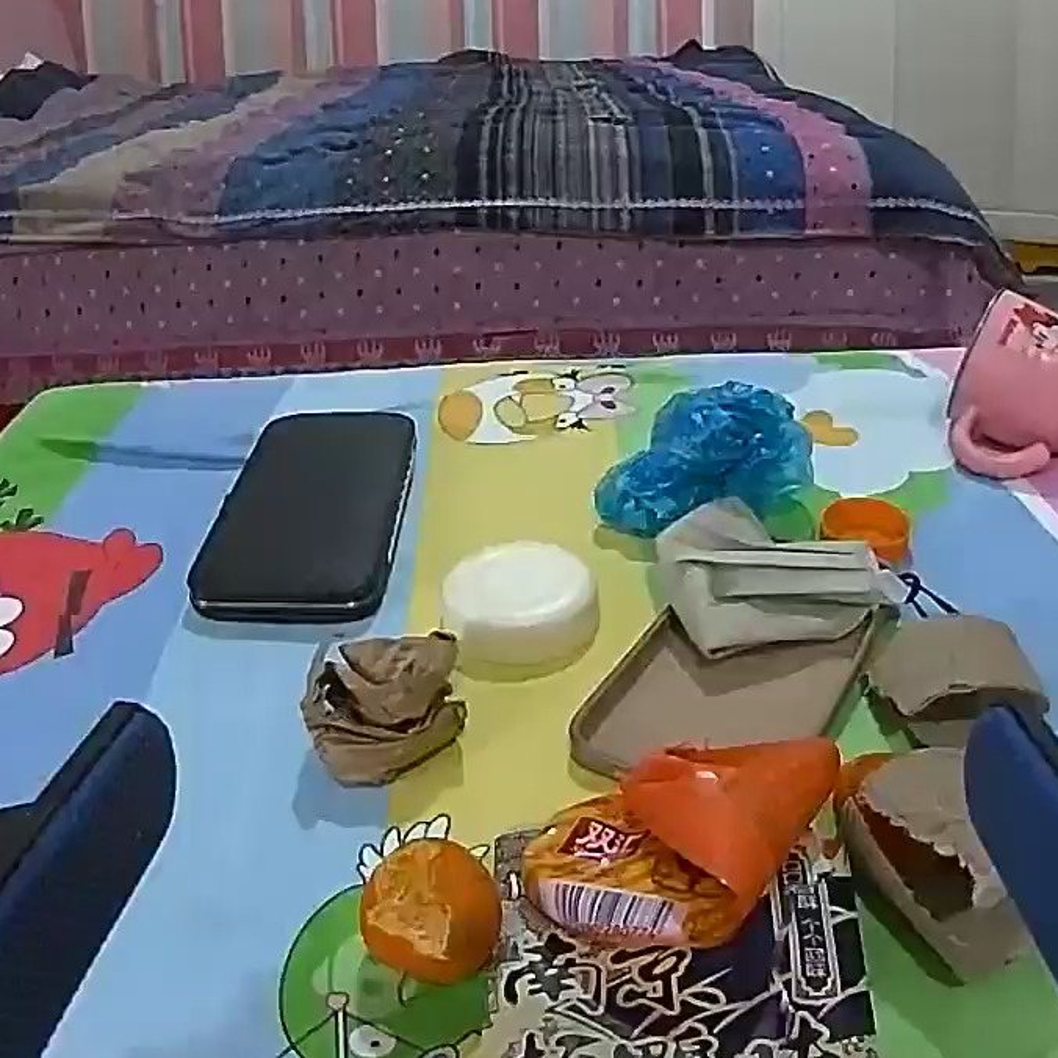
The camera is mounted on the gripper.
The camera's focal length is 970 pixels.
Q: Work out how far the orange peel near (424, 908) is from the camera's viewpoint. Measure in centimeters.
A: The depth is 21.7 centimeters.
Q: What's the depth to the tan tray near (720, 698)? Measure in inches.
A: Approximately 12.5 inches.
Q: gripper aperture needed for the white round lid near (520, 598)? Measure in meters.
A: It's about 0.059 meters across.
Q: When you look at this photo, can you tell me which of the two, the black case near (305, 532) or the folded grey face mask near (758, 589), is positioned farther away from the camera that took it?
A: The black case is farther.
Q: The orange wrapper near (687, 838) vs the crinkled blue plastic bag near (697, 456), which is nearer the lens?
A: The orange wrapper, by the look of it.
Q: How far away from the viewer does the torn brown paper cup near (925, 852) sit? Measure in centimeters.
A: About 22.6 centimeters.
